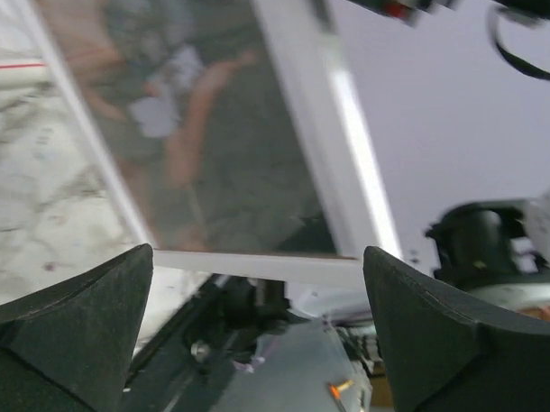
The image puts the surface at (360, 330) at a depth of 35.9 inches.
The surface at (324, 239) lies at roughly 9.6 inches from the camera.
In the real scene, the surface at (481, 97) and the surface at (324, 239) are separated by 19.2 inches, point to point.
Comparing how far the surface at (169, 278) and the surface at (13, 81) are from the camera, the farther is the surface at (169, 278).
